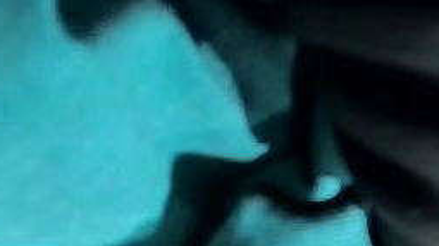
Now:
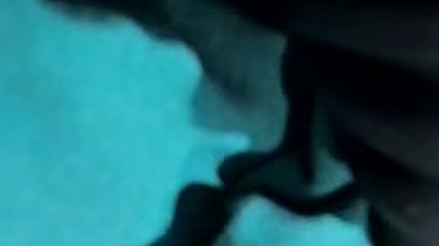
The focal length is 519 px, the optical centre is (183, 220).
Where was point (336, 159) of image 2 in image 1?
on the gripper
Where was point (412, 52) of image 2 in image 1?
on the gripper
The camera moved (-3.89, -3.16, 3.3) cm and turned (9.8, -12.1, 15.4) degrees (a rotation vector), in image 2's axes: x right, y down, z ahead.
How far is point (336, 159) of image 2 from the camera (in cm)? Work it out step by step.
In image 1: it moves with the camera, so can't triangulate
Estimated depth ≈ 8.6 cm
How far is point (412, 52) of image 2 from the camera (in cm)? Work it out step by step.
In image 1: it moves with the camera, so can't triangulate
Estimated depth ≈ 6.5 cm
